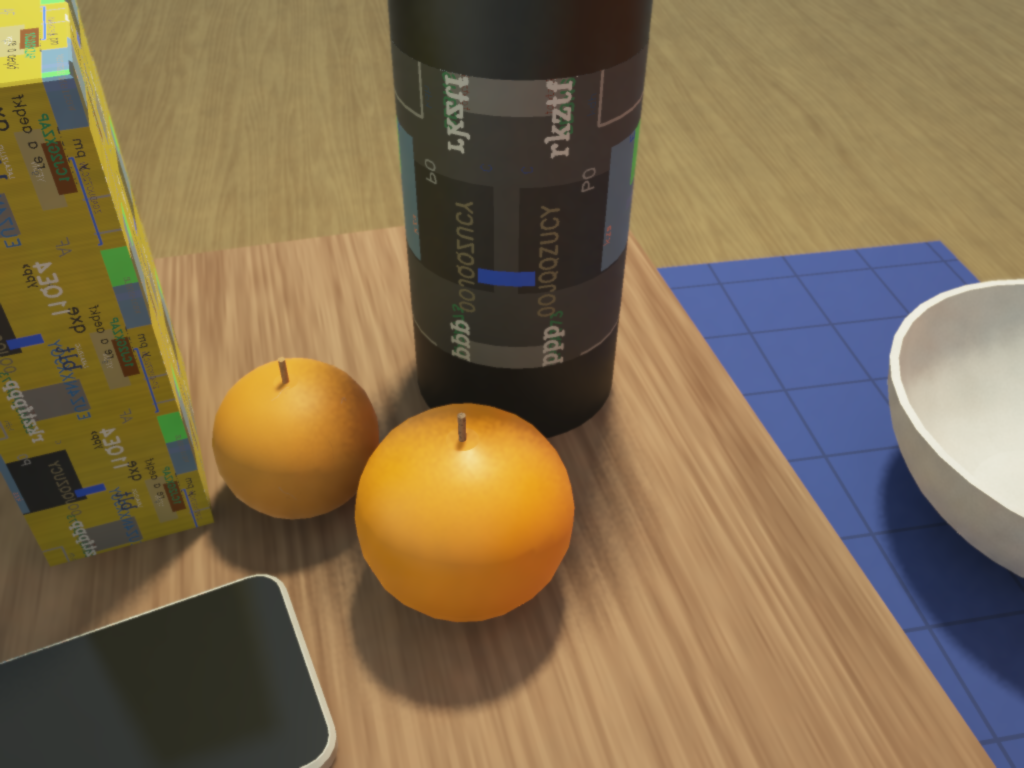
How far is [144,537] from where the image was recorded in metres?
0.339

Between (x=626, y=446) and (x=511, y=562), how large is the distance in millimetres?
116

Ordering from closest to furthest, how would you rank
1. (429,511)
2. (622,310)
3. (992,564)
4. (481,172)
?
(429,511) → (481,172) → (992,564) → (622,310)

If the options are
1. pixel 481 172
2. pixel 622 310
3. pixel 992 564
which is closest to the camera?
pixel 481 172

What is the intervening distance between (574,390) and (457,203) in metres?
0.098

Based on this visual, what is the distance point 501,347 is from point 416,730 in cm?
14.0

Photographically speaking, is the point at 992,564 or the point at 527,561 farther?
the point at 992,564

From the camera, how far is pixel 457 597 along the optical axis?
0.922ft

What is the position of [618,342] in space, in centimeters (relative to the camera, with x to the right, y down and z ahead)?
(5.0, -2.0, 43.2)

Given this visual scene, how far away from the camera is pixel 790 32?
251.0cm

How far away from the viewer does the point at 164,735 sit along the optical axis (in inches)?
10.84

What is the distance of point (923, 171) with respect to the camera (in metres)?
1.923

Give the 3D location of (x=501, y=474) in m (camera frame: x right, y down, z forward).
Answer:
(-0.003, 0.028, 0.280)

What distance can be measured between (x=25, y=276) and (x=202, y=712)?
0.140 metres

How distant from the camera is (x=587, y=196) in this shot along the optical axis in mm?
314

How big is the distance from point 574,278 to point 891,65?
2.353 m

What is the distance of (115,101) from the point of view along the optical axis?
2147 mm

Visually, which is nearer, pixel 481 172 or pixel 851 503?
pixel 481 172

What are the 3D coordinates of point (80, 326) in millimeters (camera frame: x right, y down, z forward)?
(-130, -17, 276)

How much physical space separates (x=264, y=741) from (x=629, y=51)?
240mm

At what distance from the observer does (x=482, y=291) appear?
0.334 meters

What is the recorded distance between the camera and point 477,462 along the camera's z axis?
0.922ft

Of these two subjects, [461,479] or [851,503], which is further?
[851,503]
